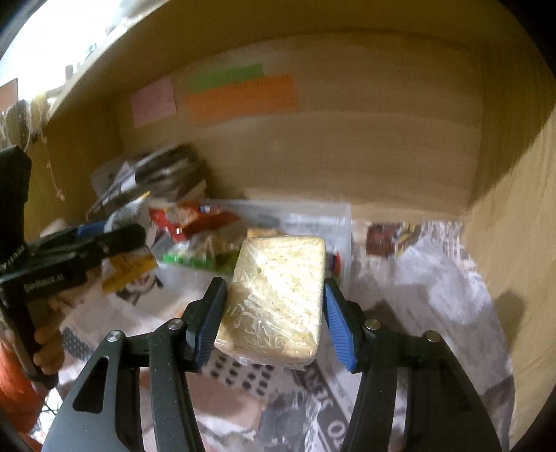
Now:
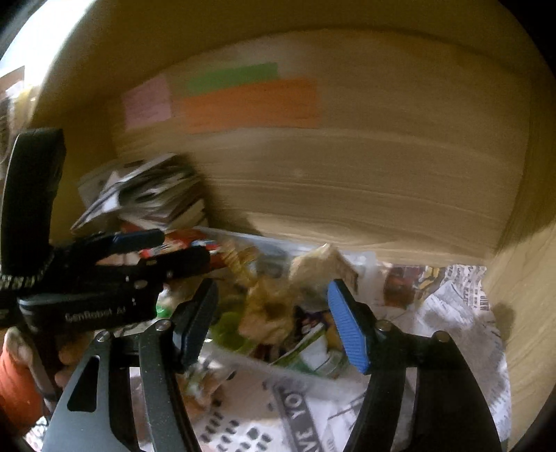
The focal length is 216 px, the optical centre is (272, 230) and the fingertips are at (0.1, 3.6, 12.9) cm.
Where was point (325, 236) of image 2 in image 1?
[310, 199]
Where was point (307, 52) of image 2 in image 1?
[286, 54]
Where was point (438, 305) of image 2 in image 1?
[417, 255]
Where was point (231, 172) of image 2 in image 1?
[229, 154]
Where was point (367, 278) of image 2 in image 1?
[350, 233]
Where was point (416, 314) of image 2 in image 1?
[397, 261]
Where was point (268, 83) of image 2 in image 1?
[255, 81]
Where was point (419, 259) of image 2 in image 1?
[396, 216]
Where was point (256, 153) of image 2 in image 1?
[249, 137]
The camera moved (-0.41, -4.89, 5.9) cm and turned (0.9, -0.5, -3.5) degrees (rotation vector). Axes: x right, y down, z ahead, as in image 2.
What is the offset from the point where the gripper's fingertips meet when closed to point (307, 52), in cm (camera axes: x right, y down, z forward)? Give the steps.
In image 1: (286, 54)
Lens distortion: too large to triangulate
Estimated depth: about 18.1 cm
Right of the camera: about 4.0 cm
Down from the camera: about -20.3 cm
Offset = (right, down, depth) - fingertips = (4.0, -20.3, 18.1) - (0.1, 3.6, 12.9) = (3.9, -23.9, 5.2) cm
Between the fingers? no
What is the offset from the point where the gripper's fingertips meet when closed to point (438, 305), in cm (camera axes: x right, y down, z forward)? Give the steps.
In image 1: (417, 255)
Lens distortion: too large to triangulate
Estimated depth: about 22.6 cm
Right of the camera: about 23.7 cm
Down from the camera: about 10.7 cm
Offset = (right, down, depth) - fingertips = (23.7, 10.7, 22.6) - (0.1, 3.6, 12.9) = (23.6, 7.1, 9.7) cm
Between the fingers? no
